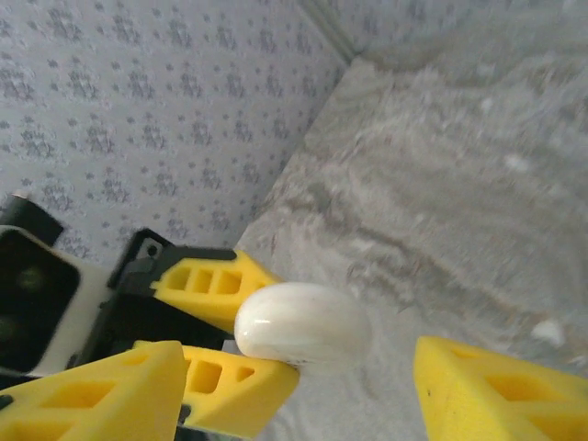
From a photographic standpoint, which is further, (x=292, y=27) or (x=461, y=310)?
(x=292, y=27)

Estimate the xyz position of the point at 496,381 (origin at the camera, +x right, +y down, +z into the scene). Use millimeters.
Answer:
(39, 32, 70)

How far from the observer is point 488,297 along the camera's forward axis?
1.066 feet

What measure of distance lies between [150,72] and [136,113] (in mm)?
75

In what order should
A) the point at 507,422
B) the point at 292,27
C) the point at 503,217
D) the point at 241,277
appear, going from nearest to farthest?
the point at 507,422
the point at 241,277
the point at 503,217
the point at 292,27

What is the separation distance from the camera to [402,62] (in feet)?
2.081

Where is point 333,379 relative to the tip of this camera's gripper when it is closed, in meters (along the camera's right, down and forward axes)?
(0.041, 0.138, 0.297)

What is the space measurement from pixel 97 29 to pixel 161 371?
65.2 centimetres

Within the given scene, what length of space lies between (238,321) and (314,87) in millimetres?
754

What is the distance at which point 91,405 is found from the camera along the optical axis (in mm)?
73

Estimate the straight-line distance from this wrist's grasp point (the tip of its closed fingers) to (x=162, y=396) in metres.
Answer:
0.034

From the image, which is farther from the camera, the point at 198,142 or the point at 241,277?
the point at 198,142

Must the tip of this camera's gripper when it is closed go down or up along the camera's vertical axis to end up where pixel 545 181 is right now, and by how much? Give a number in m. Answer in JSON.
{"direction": "up", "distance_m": 0.074}

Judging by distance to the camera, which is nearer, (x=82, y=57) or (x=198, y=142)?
(x=82, y=57)

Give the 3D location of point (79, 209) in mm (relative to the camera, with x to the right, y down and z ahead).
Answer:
(-361, -18, 595)

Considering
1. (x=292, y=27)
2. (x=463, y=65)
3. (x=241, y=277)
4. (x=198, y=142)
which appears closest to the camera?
(x=241, y=277)

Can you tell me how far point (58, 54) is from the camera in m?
0.541

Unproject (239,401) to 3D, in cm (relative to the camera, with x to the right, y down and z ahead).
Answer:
(-1.9, 6.1, 12.1)

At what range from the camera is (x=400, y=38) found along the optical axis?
701 millimetres

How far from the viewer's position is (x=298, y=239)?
571 millimetres

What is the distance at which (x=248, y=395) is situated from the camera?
12.1cm

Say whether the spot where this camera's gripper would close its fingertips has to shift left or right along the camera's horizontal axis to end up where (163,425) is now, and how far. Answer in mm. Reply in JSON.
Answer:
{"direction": "left", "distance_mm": 31}

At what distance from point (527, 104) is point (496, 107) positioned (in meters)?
0.035

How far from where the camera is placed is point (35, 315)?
13.9 cm

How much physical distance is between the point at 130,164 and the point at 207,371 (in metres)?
0.577

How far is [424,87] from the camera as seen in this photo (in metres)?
0.550

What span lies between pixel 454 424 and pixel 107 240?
2.175ft
